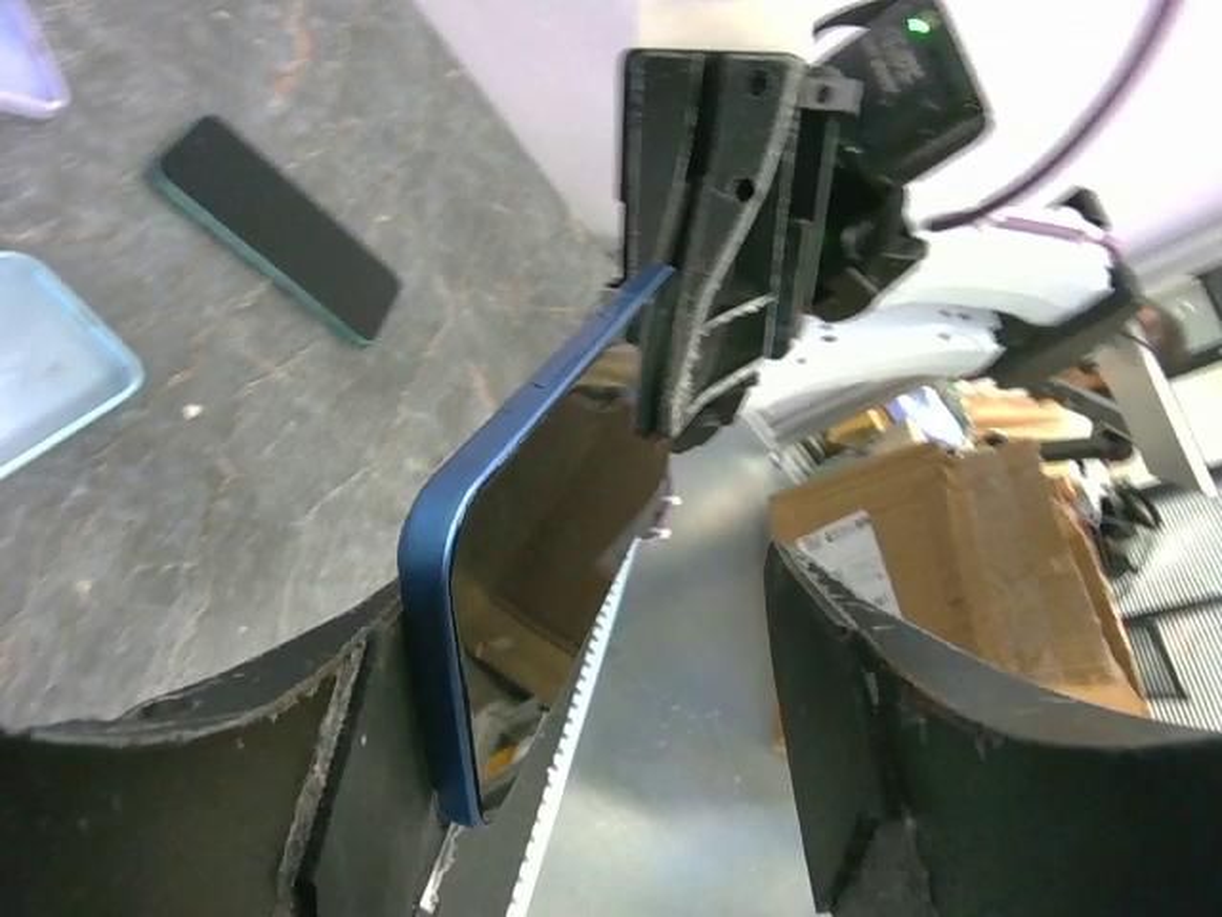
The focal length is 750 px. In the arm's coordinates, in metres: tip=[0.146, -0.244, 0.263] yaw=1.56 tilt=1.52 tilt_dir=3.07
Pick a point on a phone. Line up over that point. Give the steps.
Phone: pixel (210, 170)
Going straight down, the gripper lands at: (550, 583)
Gap right in the image ≈ -0.069 m
Gap up in the image ≈ 0.301 m
Image right, in the arm's axes = (cos(yaw), sin(yaw)) = (cos(1.56), sin(1.56)) = (0.011, 1.000)
Image up, in the arm's axes = (-sin(yaw), cos(yaw)) = (-1.000, 0.011)
Move = gap right × image right + gap up × image up = -0.069 × (0.011, 1.000) + 0.301 × (-1.000, 0.011) = (-0.302, -0.066) m
Target = tip + move = (0.146, -0.244) + (-0.302, -0.066) = (-0.156, -0.310) m
Distance to move = √((-0.302)² + (-0.066)²) = 0.309 m
Lined up before the move (within 0.02 m)? 0.309 ≥ 0.02, so no
